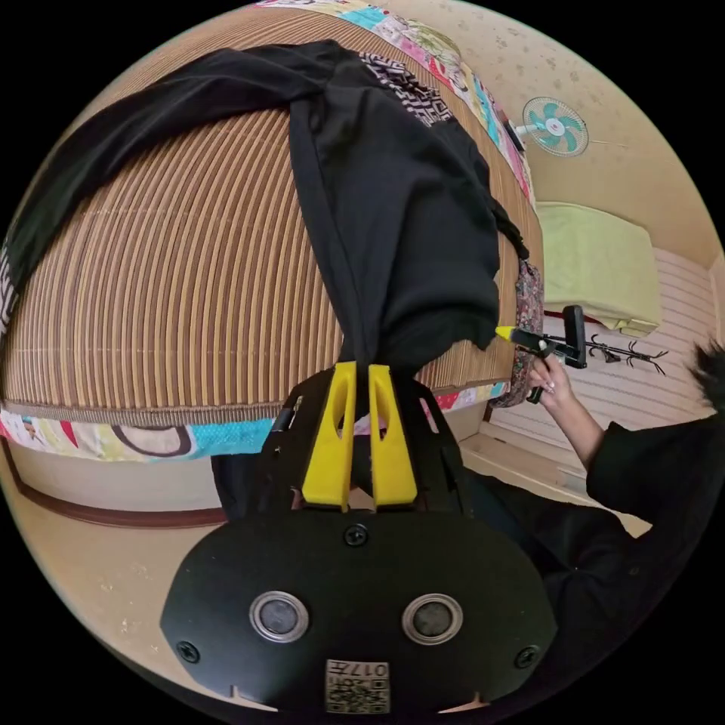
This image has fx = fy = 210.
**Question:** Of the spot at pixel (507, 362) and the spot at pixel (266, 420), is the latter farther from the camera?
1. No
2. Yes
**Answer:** 1.

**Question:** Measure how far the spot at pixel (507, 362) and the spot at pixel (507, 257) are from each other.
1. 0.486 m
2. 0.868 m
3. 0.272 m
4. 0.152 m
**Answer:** 3.

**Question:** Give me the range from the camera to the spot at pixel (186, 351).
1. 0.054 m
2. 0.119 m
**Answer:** 2.

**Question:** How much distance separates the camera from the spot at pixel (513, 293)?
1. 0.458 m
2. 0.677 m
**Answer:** 1.

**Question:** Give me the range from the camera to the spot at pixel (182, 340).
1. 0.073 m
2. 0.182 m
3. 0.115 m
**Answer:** 3.

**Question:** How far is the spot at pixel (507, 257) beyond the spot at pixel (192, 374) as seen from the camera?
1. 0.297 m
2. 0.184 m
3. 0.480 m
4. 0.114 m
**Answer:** 1.

